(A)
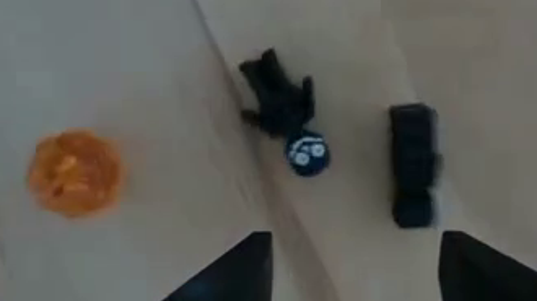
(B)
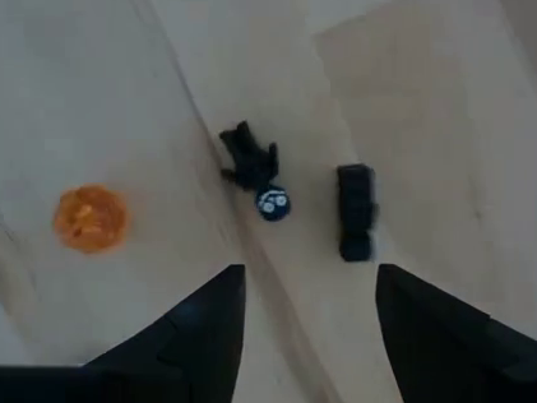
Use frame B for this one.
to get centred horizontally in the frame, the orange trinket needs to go right.
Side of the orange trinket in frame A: left.
